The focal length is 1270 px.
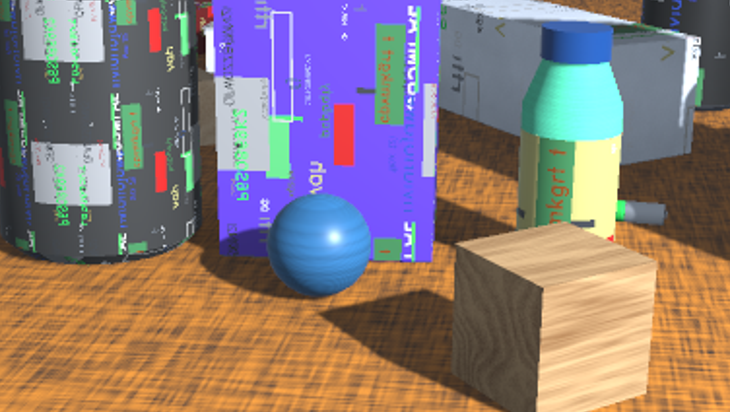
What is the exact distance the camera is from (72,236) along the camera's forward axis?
551mm

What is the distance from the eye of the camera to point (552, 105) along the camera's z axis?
52.1cm

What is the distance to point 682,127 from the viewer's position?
0.74 m

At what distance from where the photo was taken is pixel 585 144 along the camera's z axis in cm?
52.1

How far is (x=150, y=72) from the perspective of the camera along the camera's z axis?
54.2cm

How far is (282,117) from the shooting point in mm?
551
